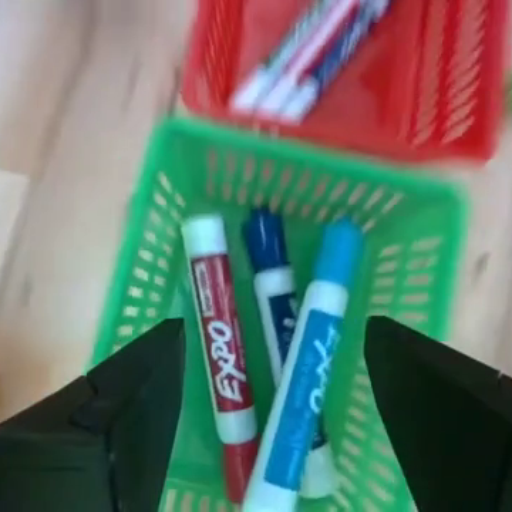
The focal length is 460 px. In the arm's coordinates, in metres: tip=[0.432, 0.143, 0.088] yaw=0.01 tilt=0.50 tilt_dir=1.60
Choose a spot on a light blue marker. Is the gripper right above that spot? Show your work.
Light blue marker: at (306, 373)
Going straight down, the gripper lands at: (265, 336)
Error right in the image: about 0.015 m
Error up in the image: about -0.014 m
Image right, in the arm's axes = (cos(yaw), sin(yaw)) = (cos(0.01), sin(0.01)) = (1.000, 0.010)
Image up, in the arm's axes = (-sin(yaw), cos(yaw)) = (-0.010, 1.000)
Move = error right * image right + error up * image up = 0.015 * (1.000, 0.010) + (-0.014) * (-0.010, 1.000) = (0.015, -0.014) m
Goal = tip + move = (0.432, 0.143) + (0.015, -0.014) = (0.447, 0.129) m
Distance to move = sqrt(0.015^2 + (-0.014)^2) = 0.021 m
Lined up (within 0.02 m)? 0.021 >= 0.02, so no
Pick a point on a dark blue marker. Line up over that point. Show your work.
Dark blue marker: at (269, 273)
Going straight down, the gripper lands at: (265, 336)
Error right in the image: about 0.001 m
Error up in the image: about 0.027 m
Image right, in the arm's axes = (cos(yaw), sin(yaw)) = (cos(0.01), sin(0.01)) = (1.000, 0.010)
Image up, in the arm's axes = (-sin(yaw), cos(yaw)) = (-0.010, 1.000)
Move = error right * image right + error up * image up = 0.001 * (1.000, 0.010) + 0.027 * (-0.010, 1.000) = (0.001, 0.027) m
Goal = tip + move = (0.432, 0.143) + (0.001, 0.027) = (0.433, 0.170) m
Distance to move = sqrt(0.001^2 + 0.027^2) = 0.027 m
Lined up before the move (within 0.02 m)? 0.027 >= 0.02, so no
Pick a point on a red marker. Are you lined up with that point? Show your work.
Red marker: at (212, 349)
Going straight down, the gripper lands at: (265, 336)
Error right in the image: about -0.022 m
Error up in the image: about -0.005 m
Image right, in the arm's axes = (cos(yaw), sin(yaw)) = (cos(0.01), sin(0.01)) = (1.000, 0.010)
Image up, in the arm's axes = (-sin(yaw), cos(yaw)) = (-0.010, 1.000)
Move = error right * image right + error up * image up = -0.022 * (1.000, 0.010) + (-0.005) * (-0.010, 1.000) = (-0.022, -0.005) m
Goal = tip + move = (0.432, 0.143) + (-0.022, -0.005) = (0.410, 0.138) m
Distance to move = sqrt((-0.022)^2 + (-0.005)^2) = 0.023 m
Lined up (within 0.02 m)? 0.023 >= 0.02, so no
